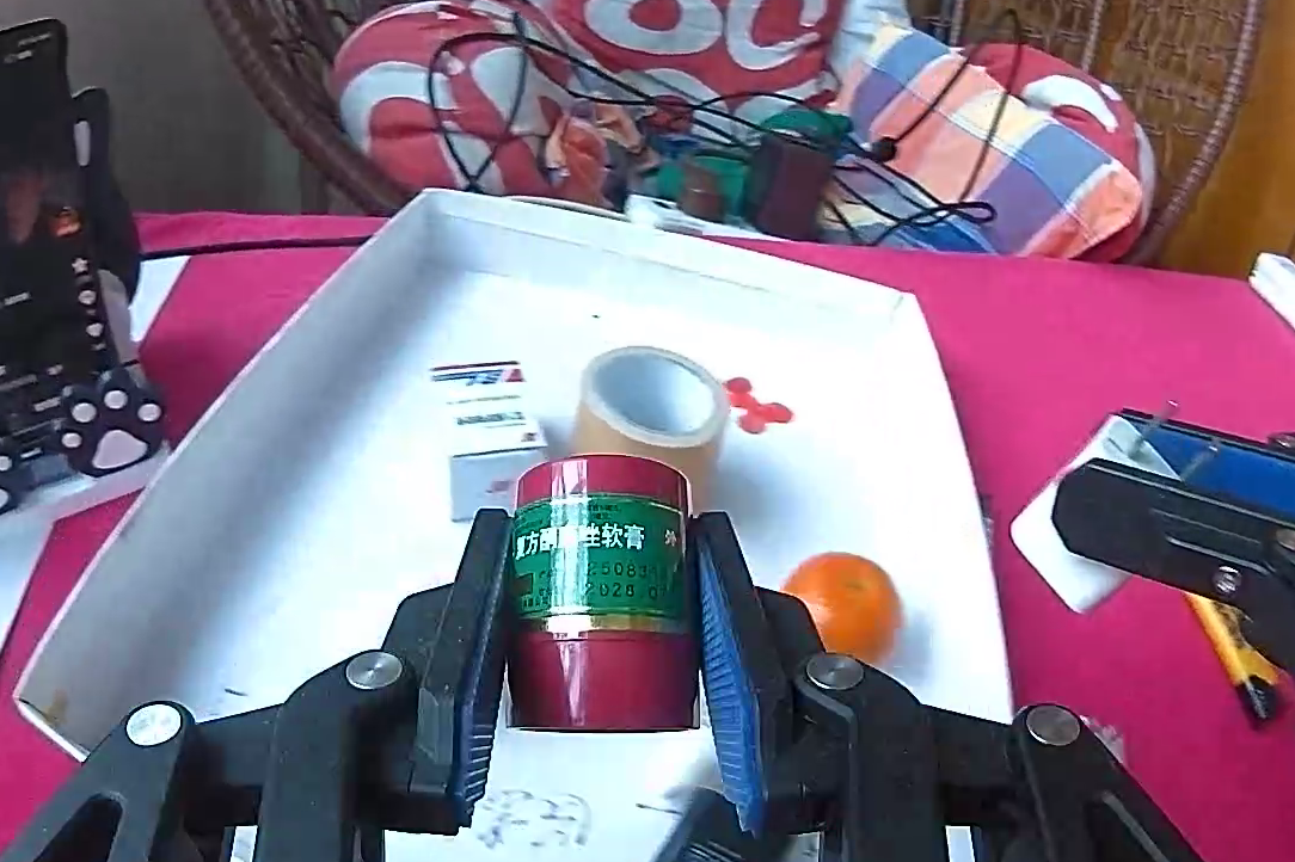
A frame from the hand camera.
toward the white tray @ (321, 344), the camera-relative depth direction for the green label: farther
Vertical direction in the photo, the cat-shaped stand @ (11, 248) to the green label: down.
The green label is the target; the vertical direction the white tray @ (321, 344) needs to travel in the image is down.
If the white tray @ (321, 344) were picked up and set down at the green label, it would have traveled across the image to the right.
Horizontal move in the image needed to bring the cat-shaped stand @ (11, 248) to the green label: right.
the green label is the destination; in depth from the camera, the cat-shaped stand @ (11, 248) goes closer
